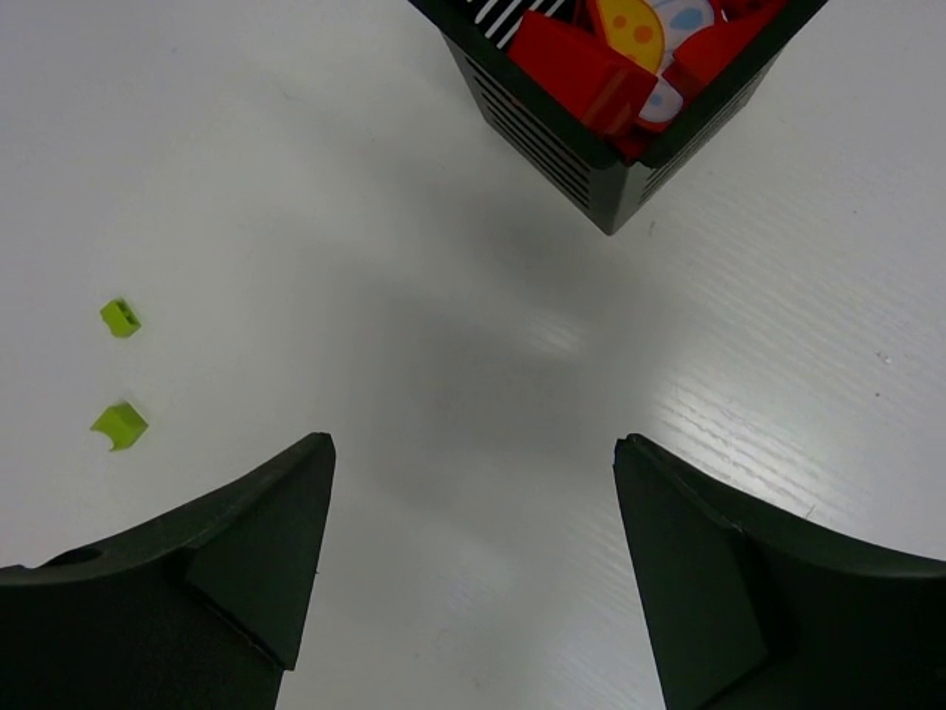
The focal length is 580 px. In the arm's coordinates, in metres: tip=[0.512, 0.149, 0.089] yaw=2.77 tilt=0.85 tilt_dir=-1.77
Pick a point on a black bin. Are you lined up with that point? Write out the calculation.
Black bin: pixel (615, 191)
Where the gripper would land, going straight down: (520, 407)
Error right in the picture ≈ 0.037 m
Error up in the picture ≈ 0.069 m
Picture right, in the arm's axes = (cos(yaw), sin(yaw)) = (cos(2.77), sin(2.77)) = (-0.932, 0.363)
Picture up, in the arm's axes = (-sin(yaw), cos(yaw)) = (-0.363, -0.932)
Move = error right × picture right + error up × picture up = 0.037 × (-0.932, 0.363) + 0.069 × (-0.363, -0.932) = (-0.060, -0.051) m
New position = tip + move = (0.512, 0.149) + (-0.060, -0.051) = (0.452, 0.098) m
Distance to move = √((-0.060)² + (-0.051)²) = 0.079 m
Lined up (within 0.02 m)? 0.079 ≥ 0.02, so no
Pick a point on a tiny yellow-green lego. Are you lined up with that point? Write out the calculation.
Tiny yellow-green lego: pixel (120, 422)
Where the gripper would land, going straight down: (520, 407)
Error right in the picture ≈ -0.190 m
Error up in the picture ≈ -0.009 m
Picture right, in the arm's axes = (cos(yaw), sin(yaw)) = (cos(2.77), sin(2.77)) = (-0.932, 0.363)
Picture up, in the arm's axes = (-sin(yaw), cos(yaw)) = (-0.363, -0.932)
Move = error right × picture right + error up × picture up = -0.190 × (-0.932, 0.363) + (-0.009) × (-0.363, -0.932) = (0.180, -0.061) m
New position = tip + move = (0.512, 0.149) + (0.180, -0.061) = (0.692, 0.088) m
Distance to move = √(0.180² + (-0.061)²) = 0.190 m
Lined up (within 0.02 m)? 0.190 ≥ 0.02, so no
